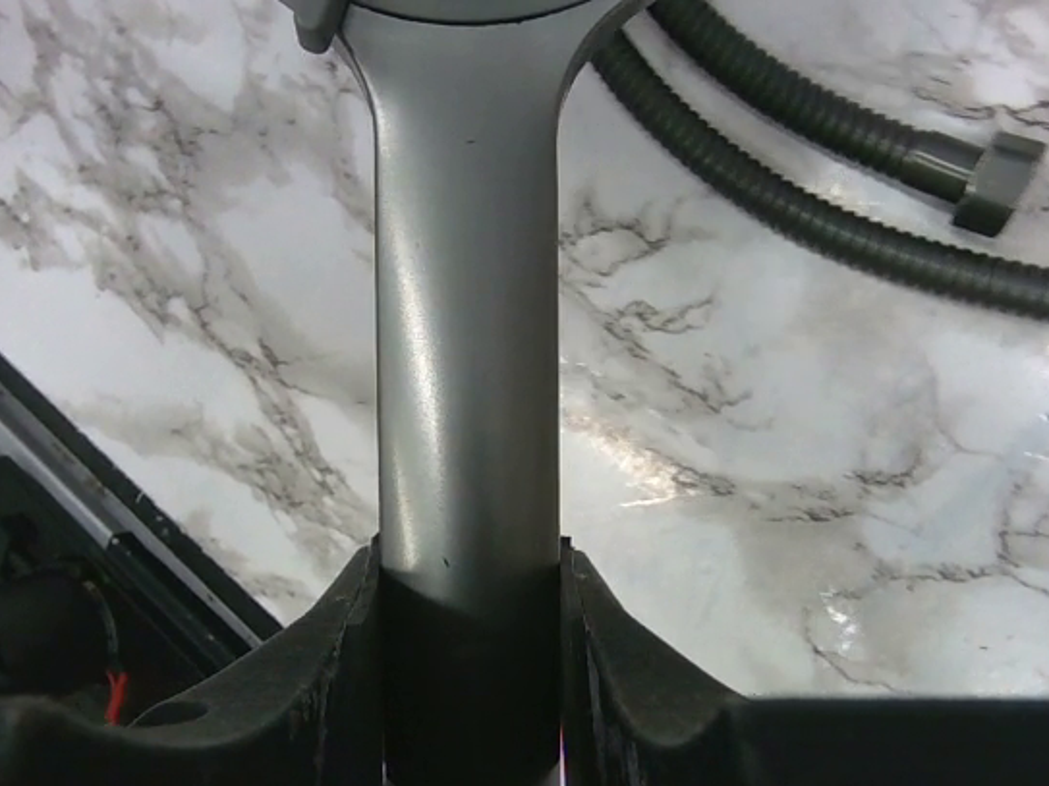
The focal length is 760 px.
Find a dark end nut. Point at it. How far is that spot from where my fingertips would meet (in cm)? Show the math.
Where the fingertips would meet: at (480, 568), depth ≈ 14.9 cm
Dark end nut: at (1001, 174), depth ≈ 18.3 cm
Ahead = object depth - fingertip depth = 18.3 - 14.9 = 3.4 cm
Right of the fingertips ≈ 12.6 cm
Down from the fingertips ≈ -9.1 cm
Distance = √(ahead² + right² + down²) = √(3.4² + 12.6² + (-9.1)²) = 15.9 cm
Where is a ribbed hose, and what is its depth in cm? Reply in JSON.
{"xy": [937, 269], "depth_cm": 20.2}
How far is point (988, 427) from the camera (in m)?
0.213
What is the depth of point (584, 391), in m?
0.260
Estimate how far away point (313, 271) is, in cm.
29.8
